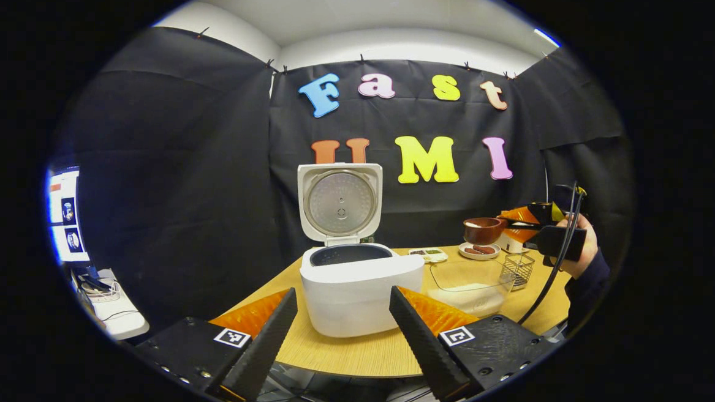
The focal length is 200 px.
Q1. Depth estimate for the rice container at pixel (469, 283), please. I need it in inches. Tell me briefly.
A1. Roughly 18.4 inches.

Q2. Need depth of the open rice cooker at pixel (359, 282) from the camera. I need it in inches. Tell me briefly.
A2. 10.2 inches or so.

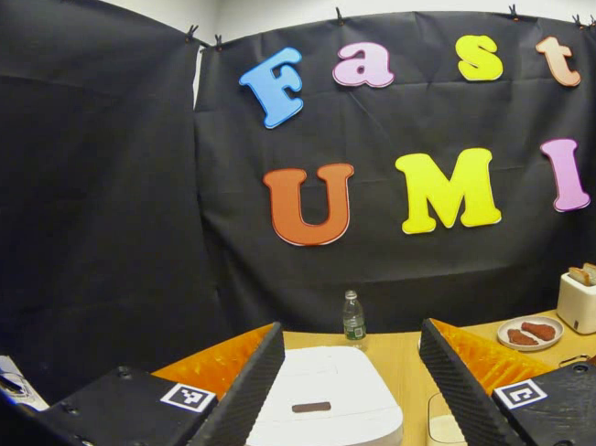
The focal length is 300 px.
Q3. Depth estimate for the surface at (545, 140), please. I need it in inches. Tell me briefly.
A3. Roughly 28.1 inches.

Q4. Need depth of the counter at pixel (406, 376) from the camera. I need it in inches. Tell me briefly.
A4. 22.9 inches or so.

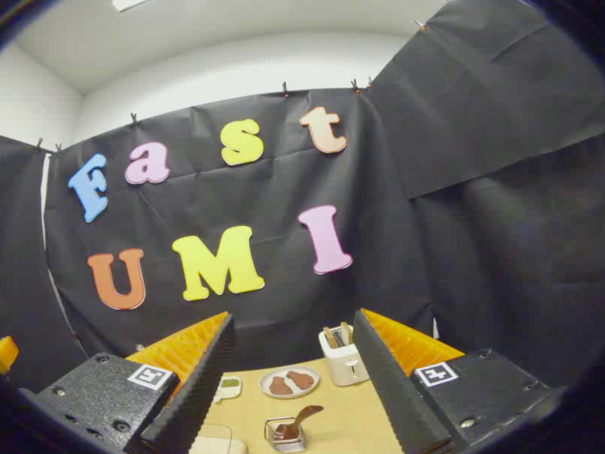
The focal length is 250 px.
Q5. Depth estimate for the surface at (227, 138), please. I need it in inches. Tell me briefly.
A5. Roughly 39.5 inches.

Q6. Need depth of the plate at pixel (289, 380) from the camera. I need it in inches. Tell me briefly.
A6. 26.6 inches or so.

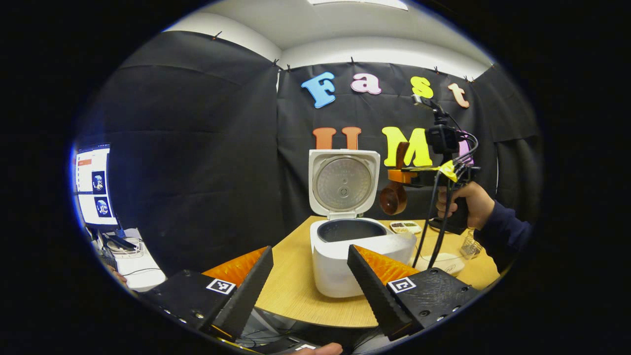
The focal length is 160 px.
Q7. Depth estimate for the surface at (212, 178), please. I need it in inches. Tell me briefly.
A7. Roughly 26.5 inches.

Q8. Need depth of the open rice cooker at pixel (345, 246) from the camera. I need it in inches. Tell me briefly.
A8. 10.1 inches or so.

